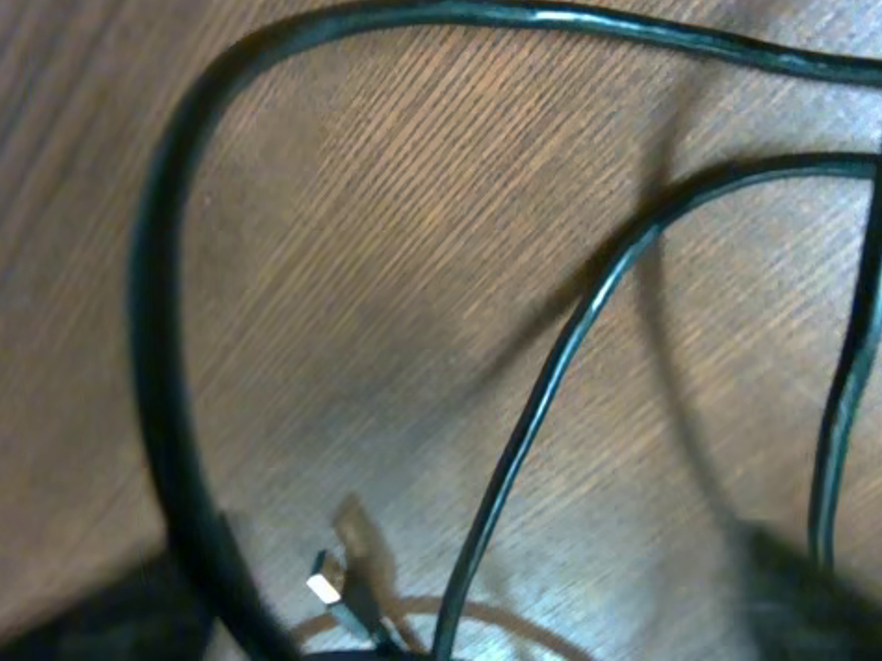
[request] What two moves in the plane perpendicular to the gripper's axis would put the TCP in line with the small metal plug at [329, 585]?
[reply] In the gripper frame, pointing the fingers straight at the small metal plug at [329, 585] calls for a shift of 5.5 centimetres left and 9.3 centimetres down.
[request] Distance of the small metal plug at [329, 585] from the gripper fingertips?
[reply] About 13.1 centimetres from the small metal plug at [329, 585].
